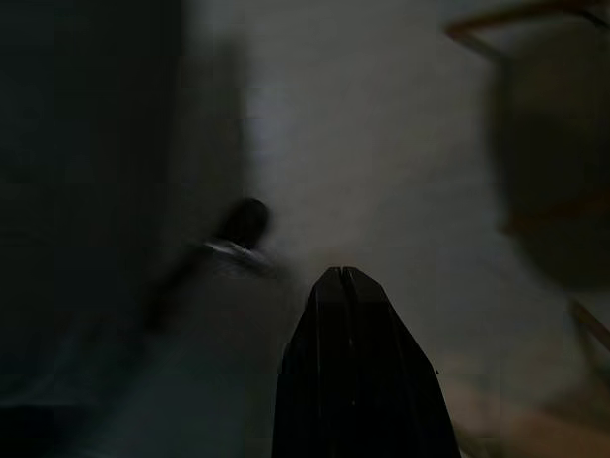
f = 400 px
I'm wondering how far pixel x=558, y=286 is from pixel x=579, y=377. Use m. Reply in plain English. The vector from pixel x=579, y=377 to pixel x=558, y=286 has a length of 0.189 m.
Are the camera and pixel x=313, y=233 separated by more than 0.3 m? True or false? true
Check if pixel x=558, y=286 is closer to camera than pixel x=303, y=212. True or false? false
Depth of pixel x=508, y=261 from the viewer? Use m. Reply in plain English. The distance between the camera and pixel x=508, y=261 comes out to 0.790 m.
Depth estimate for pixel x=443, y=38, please. Use m. Reply in plain English. From where the picture was taken, pixel x=443, y=38 is about 0.749 m away.
Of the two, pixel x=579, y=377 and pixel x=406, y=333, which one is farther back? Reply in plain English. Depth comparison of pixel x=579, y=377 and pixel x=406, y=333: the farther is pixel x=579, y=377.
Next, the distance between pixel x=303, y=212 and pixel x=406, y=333. Use m. Reply in plain English. The 3D distance between pixel x=303, y=212 and pixel x=406, y=333 comes to 0.597 m.
